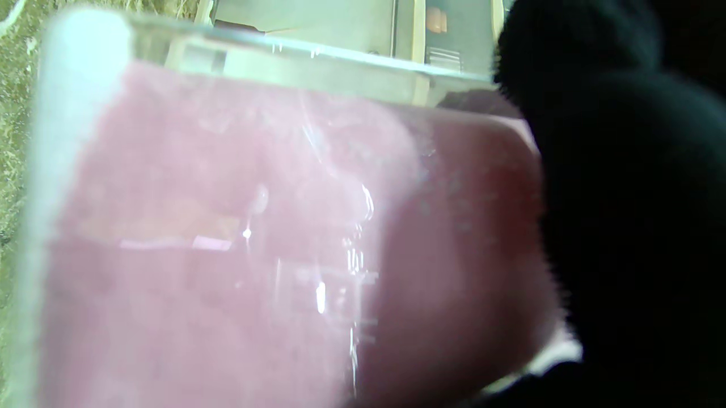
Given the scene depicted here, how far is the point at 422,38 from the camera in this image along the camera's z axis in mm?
697

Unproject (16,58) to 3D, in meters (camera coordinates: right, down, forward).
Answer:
(-0.236, -0.102, 0.211)

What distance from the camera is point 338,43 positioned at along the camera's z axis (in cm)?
68.5

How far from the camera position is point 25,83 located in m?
0.22

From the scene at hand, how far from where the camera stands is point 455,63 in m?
0.71

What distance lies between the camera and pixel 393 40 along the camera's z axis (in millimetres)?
698

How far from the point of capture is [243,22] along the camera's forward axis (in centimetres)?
67.6

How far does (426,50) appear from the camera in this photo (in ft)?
2.29

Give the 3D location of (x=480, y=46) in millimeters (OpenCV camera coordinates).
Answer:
(300, -368, 724)

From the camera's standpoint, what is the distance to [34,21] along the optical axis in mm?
221

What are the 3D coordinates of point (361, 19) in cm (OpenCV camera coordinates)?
(2.1, -41.6, 70.1)

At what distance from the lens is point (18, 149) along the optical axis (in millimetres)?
226
